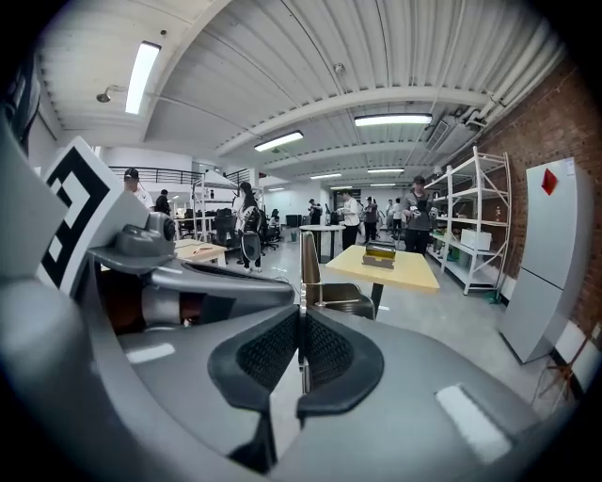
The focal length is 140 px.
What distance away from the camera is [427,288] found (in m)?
1.045

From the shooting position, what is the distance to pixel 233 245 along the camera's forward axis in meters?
6.079

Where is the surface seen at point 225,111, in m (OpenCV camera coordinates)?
(-2.700, -4.484, 3.785)

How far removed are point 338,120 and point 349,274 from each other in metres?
6.195

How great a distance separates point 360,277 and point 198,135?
26.553ft

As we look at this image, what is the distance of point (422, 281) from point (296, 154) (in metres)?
9.242

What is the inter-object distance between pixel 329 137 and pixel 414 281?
289.27 inches

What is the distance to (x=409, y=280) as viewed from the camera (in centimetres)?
121.5

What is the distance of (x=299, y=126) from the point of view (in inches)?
208.61

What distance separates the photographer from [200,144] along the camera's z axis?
566.0cm

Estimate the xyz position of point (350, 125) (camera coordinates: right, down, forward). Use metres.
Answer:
(2.152, -4.758, 5.047)

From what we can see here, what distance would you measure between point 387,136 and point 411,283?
7.574 m

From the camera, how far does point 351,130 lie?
5.393m

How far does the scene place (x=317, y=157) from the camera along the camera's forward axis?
7997mm

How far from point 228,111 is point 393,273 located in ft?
21.547

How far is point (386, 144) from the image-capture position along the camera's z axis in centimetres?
601.6

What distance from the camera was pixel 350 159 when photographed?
889.9cm

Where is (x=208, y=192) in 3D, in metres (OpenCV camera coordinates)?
(-4.453, -2.114, 6.048)
